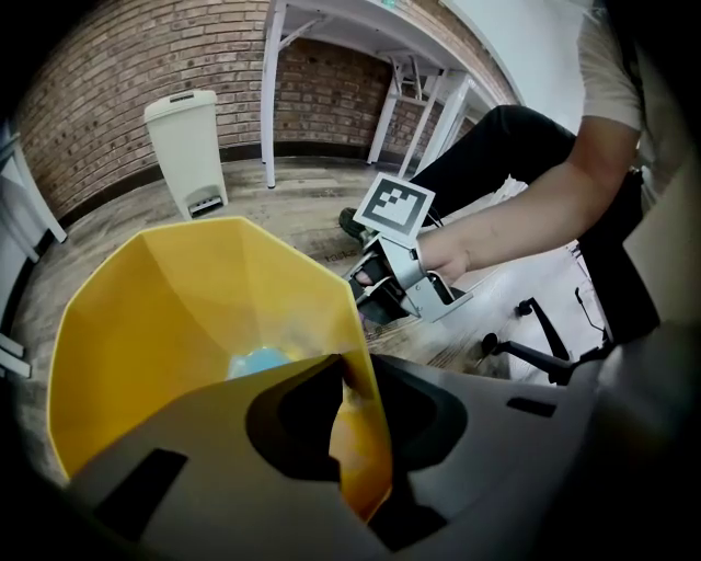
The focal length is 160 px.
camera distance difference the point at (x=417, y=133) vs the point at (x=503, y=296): 103 millimetres
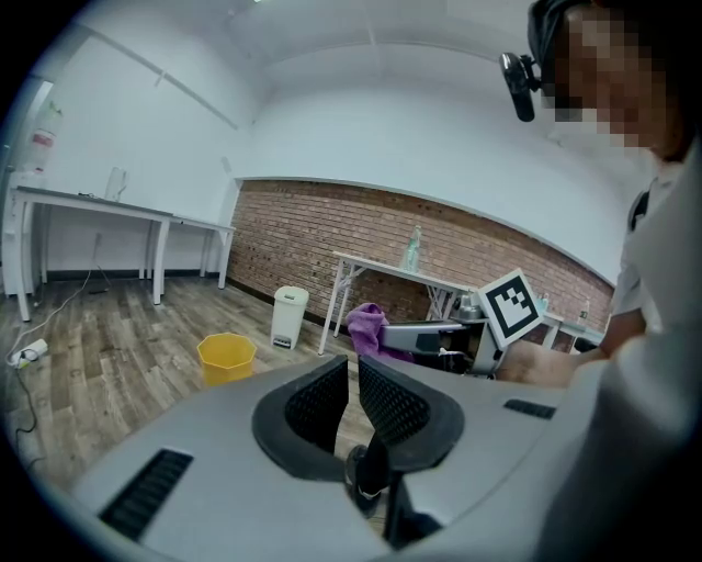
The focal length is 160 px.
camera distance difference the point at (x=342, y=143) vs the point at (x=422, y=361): 1247 millimetres
